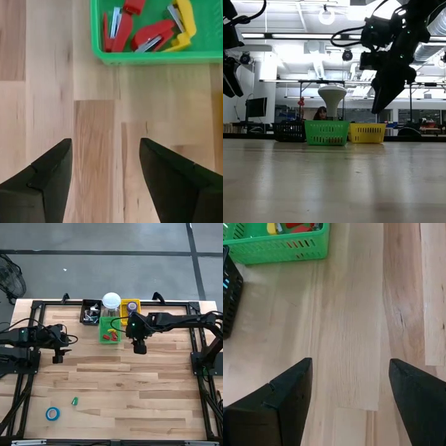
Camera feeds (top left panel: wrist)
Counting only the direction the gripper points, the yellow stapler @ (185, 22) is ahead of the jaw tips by 9.9 cm.
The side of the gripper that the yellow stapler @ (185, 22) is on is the right.
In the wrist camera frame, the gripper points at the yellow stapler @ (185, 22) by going up.
